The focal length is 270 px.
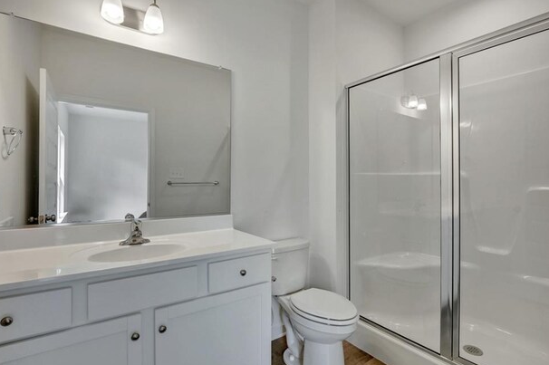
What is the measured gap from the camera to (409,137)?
191 cm

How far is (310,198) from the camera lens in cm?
219

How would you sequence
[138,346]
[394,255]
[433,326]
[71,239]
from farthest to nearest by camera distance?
[394,255] → [433,326] → [71,239] → [138,346]

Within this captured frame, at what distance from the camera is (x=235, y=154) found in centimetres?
183

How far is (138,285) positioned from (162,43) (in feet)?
4.36

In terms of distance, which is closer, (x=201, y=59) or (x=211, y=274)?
(x=211, y=274)

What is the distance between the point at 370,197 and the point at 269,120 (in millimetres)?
955

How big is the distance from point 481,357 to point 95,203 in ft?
7.63

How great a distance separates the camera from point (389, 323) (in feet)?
6.17

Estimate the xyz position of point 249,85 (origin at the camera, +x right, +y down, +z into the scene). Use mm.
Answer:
(-173, -677, 1900)

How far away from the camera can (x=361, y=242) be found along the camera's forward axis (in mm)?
2049

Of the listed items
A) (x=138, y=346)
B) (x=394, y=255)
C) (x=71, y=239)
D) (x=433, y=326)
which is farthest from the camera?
(x=394, y=255)

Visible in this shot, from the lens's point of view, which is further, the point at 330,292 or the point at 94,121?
the point at 330,292

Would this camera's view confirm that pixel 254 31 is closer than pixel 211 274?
No

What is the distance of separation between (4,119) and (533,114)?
9.53ft

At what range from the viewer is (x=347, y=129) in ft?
6.85

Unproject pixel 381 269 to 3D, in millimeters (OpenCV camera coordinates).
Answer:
(806, 653, 2010)

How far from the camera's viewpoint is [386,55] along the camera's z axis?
7.98 feet

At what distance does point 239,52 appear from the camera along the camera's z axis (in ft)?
6.10

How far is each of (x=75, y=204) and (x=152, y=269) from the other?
25.6 inches

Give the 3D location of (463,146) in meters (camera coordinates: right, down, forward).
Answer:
(1.15, -0.22, 1.64)

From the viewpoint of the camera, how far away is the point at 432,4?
225cm

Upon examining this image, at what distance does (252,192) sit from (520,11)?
90.1 inches
